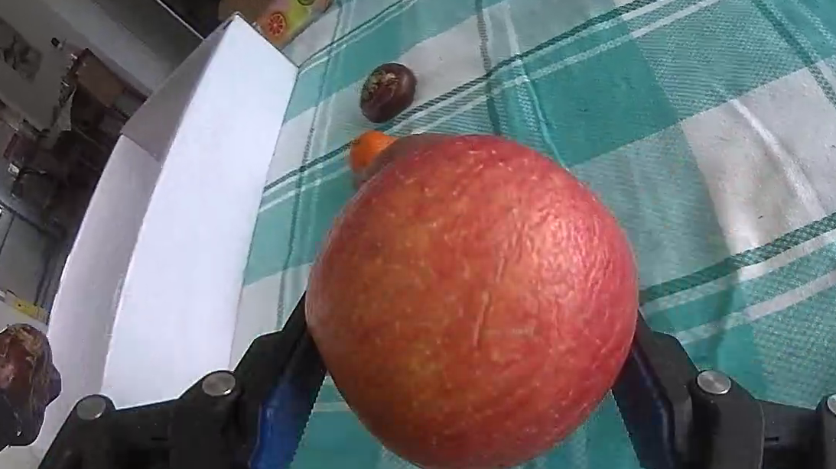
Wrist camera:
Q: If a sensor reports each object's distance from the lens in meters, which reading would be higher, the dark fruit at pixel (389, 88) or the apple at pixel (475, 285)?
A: the dark fruit
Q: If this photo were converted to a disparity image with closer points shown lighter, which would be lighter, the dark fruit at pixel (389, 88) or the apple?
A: the apple
